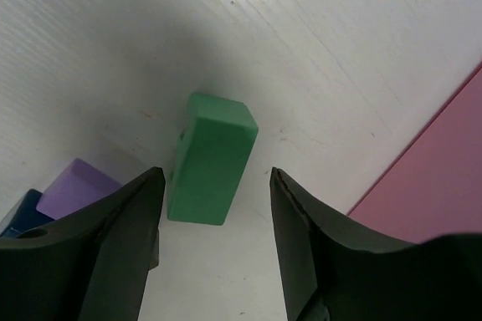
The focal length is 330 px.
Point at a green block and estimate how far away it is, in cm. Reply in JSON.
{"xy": [217, 138], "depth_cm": 14.5}
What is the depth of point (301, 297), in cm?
8.4
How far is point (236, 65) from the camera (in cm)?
16.1
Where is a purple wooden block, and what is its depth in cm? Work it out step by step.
Location: (82, 184)
Endpoints: (53, 217), (99, 171)
Span in pixels = sqrt((99 - 53)^2 + (217 - 171)^2) = 65 px
True span ≈ 3.2 cm
Distance from the camera = focal length * true span / span in pixels = 330 * 3.2 / 65 = 16.2 cm
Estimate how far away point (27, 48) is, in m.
0.140
